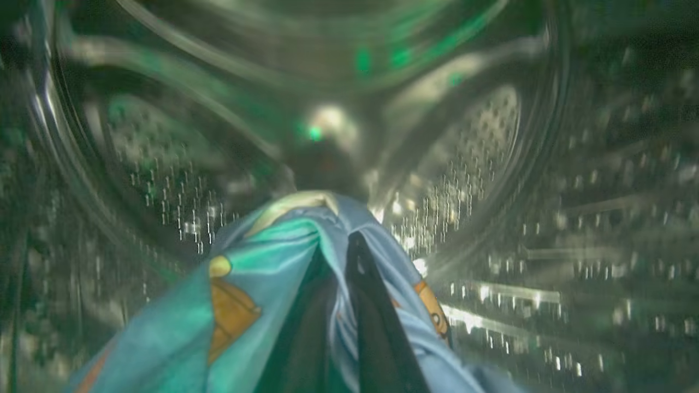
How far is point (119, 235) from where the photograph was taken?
201 millimetres

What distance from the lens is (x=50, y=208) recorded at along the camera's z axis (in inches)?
6.44

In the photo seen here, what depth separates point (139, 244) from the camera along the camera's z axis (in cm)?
21.0

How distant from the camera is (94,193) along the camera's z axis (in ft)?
0.617

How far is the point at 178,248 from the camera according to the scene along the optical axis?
222 mm
